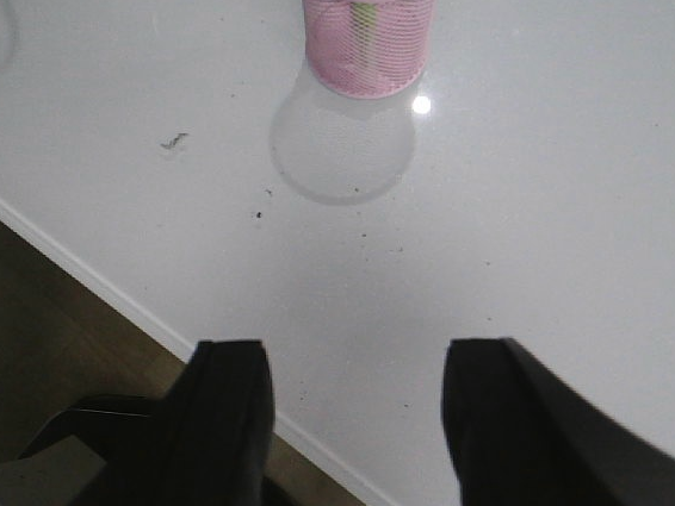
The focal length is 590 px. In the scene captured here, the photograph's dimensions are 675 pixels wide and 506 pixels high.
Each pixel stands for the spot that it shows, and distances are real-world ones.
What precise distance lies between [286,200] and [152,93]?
11.9 cm

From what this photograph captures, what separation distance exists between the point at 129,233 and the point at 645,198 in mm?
315

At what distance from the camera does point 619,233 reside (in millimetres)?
353

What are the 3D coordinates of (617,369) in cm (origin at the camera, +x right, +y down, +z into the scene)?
(15.5, 6.4, 32.9)

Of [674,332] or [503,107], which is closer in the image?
[674,332]

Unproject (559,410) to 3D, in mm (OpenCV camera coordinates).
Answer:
(32, 23, 87)

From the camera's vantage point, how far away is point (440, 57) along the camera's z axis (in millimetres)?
392

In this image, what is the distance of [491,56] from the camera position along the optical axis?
15.42 inches

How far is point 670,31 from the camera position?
39.5 centimetres

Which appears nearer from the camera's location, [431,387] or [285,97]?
[431,387]

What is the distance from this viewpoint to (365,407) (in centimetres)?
32.5

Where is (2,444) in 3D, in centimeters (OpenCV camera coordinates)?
(-60.5, 34.6, 109.4)

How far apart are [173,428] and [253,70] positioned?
34.0 cm

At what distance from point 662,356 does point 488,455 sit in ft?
0.959

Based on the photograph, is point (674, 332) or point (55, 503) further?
point (55, 503)

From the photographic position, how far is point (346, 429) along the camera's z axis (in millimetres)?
322

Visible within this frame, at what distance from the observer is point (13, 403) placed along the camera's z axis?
1.116 m

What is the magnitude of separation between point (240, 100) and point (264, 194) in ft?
0.230

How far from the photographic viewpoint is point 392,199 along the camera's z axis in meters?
0.362

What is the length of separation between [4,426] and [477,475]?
122.6cm

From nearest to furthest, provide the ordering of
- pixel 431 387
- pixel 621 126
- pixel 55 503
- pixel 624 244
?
pixel 431 387 → pixel 624 244 → pixel 621 126 → pixel 55 503

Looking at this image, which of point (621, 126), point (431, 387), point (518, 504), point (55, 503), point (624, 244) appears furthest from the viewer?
point (55, 503)

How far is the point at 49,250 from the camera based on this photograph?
0.356 metres
